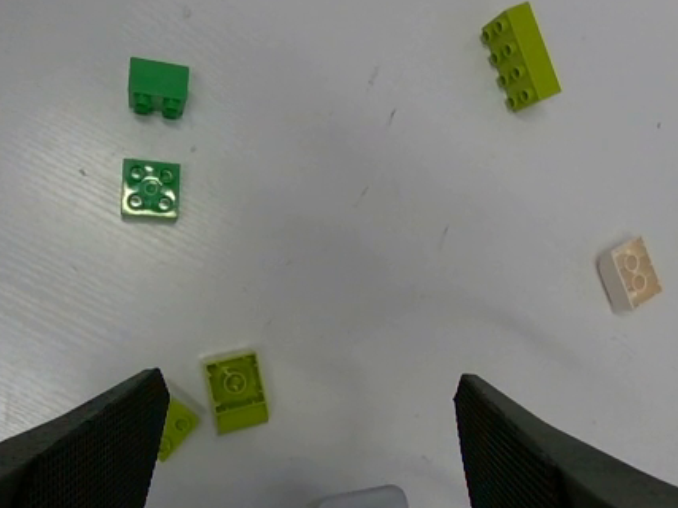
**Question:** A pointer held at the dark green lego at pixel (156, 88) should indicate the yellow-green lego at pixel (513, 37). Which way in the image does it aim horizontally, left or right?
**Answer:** right

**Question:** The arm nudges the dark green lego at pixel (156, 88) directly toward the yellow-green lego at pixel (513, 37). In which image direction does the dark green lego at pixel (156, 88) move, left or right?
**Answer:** right

